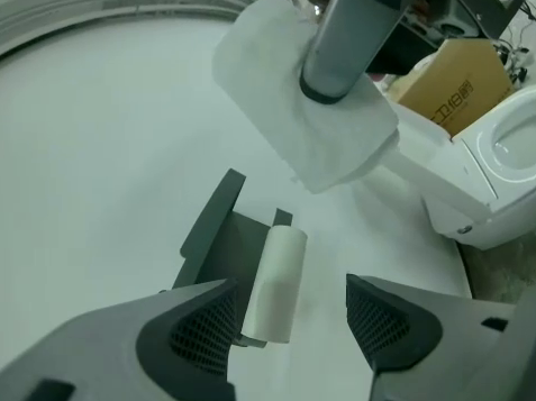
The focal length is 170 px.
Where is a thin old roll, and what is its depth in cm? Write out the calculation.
Pixel: (275, 283)
Opposite edges: (254, 279), (299, 288)
Span in the image = √((299 − 254)² + (288 − 279)²) = 46 px
True span ≈ 4.2 cm
Distance from the camera = focal length × true span ÷ span in the image = 170 × 4.2 ÷ 46 = 15.5 cm
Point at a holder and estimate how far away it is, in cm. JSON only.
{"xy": [214, 233], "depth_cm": 12.7}
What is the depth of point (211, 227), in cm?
12.9
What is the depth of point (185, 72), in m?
0.44
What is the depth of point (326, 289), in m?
0.25
